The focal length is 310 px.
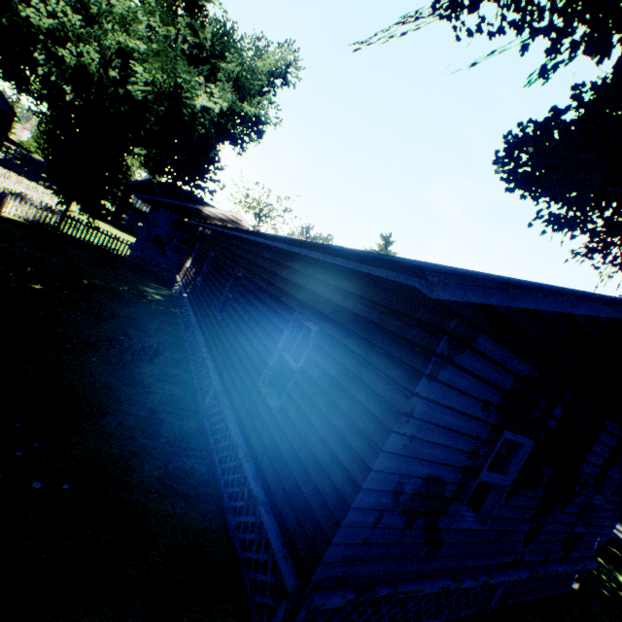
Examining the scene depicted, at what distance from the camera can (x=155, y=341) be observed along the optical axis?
10859 mm

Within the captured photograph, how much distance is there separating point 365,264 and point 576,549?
32.4ft

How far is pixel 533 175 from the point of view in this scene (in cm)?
1623

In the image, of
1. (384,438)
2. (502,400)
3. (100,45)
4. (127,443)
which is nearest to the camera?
(384,438)

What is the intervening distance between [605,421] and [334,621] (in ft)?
19.7

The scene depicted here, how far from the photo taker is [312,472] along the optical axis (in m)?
3.96

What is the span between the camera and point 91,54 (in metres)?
26.1

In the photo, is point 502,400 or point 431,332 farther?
point 502,400

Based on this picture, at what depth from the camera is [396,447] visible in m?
3.37

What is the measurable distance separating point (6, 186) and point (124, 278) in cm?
2136

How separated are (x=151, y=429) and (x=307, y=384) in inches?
153

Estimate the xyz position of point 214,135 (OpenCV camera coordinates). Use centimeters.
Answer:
(-1065, -1932, 3425)

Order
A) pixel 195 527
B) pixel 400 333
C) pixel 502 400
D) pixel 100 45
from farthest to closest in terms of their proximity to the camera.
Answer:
1. pixel 100 45
2. pixel 195 527
3. pixel 502 400
4. pixel 400 333

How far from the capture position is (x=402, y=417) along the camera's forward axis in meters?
3.28

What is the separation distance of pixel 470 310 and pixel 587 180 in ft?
41.8

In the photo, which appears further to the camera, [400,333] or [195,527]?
[195,527]

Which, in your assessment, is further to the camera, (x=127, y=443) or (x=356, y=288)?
(x=127, y=443)

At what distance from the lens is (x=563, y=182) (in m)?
12.1

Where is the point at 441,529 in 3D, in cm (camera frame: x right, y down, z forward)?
(182, 303, 432)

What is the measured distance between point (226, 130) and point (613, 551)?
42856 millimetres

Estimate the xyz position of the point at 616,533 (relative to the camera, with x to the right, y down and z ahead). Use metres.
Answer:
(16.88, 12.26, 17.17)

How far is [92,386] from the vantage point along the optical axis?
6.80m

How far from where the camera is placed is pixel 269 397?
5527 millimetres
